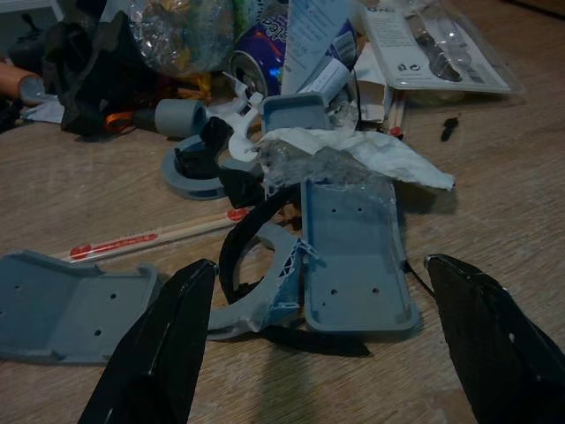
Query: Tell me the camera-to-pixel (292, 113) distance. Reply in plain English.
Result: The camera is 26cm from pixel (292, 113).
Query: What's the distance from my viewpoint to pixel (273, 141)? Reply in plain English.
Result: 20cm.
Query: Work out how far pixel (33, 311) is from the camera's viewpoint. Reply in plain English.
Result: Its depth is about 17cm.
